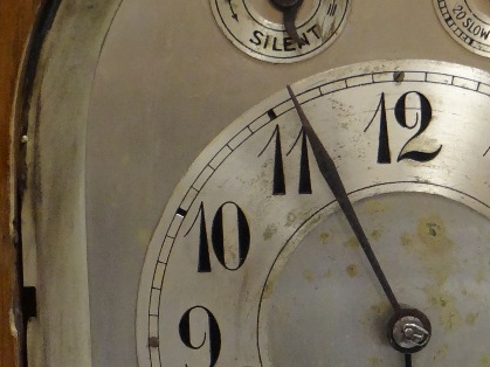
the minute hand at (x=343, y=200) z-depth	57.1 centimetres
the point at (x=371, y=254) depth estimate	57.4 centimetres
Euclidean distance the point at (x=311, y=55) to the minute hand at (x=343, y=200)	4.1 centimetres
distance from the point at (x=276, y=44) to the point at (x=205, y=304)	7.5 centimetres
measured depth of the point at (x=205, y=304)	57.4 centimetres
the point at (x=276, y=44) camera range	56.6 centimetres
